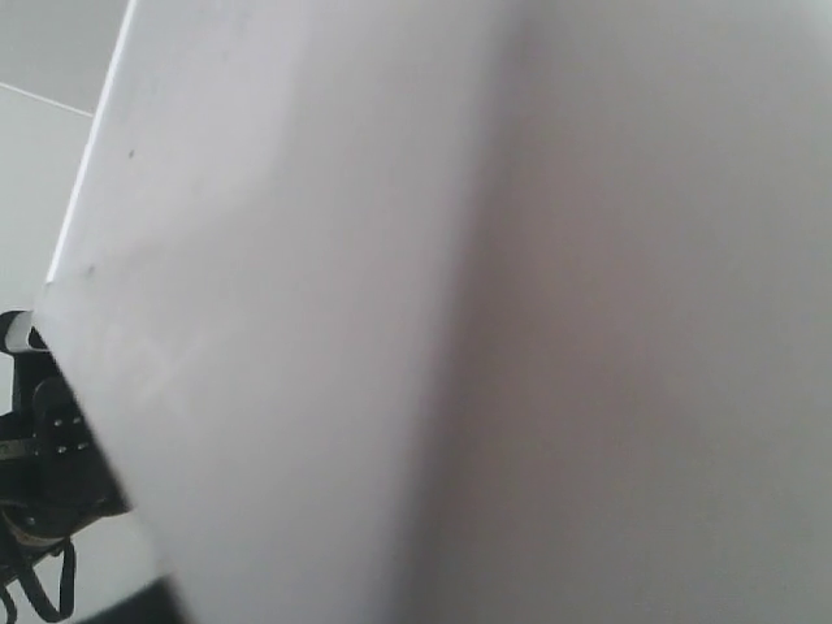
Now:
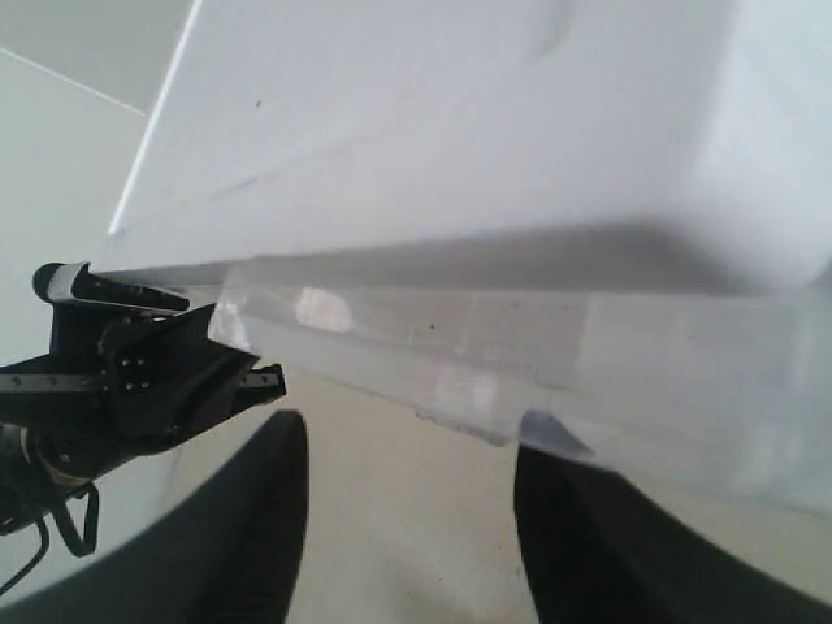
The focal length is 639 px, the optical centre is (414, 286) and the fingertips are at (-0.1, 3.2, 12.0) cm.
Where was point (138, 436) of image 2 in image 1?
[78, 503]
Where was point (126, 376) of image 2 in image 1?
[58, 438]
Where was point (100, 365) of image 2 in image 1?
[33, 428]
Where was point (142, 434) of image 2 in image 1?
[80, 502]
